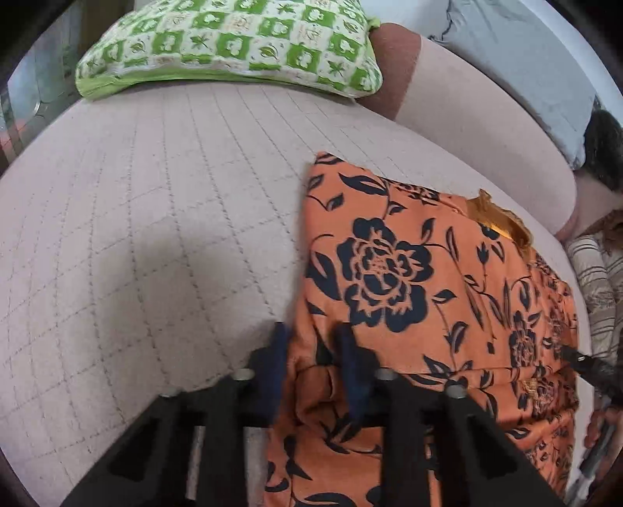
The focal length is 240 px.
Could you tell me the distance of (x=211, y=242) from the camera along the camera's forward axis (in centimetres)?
13.8

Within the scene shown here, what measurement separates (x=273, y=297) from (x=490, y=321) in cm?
17.4

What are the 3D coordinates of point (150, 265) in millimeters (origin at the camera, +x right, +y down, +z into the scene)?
(-95, -2, 120)

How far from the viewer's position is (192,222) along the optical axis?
142mm

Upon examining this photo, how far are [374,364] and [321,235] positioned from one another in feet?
0.29

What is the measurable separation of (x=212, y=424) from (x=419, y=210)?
0.20 m

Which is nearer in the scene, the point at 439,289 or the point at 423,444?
the point at 423,444

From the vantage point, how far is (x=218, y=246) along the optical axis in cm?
13.9

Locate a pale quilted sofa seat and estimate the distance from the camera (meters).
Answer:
[156, 195], 0.144 meters

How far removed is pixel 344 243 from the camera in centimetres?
15.3

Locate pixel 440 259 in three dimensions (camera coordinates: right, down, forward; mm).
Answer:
(101, -7, 166)

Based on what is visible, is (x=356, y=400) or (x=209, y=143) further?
(x=209, y=143)

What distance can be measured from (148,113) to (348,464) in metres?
0.38

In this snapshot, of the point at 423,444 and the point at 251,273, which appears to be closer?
the point at 423,444

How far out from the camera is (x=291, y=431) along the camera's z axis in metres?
0.10

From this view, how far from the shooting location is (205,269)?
129 mm

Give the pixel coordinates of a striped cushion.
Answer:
(596, 281)

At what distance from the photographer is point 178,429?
5.3 centimetres

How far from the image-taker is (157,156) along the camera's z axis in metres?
0.16
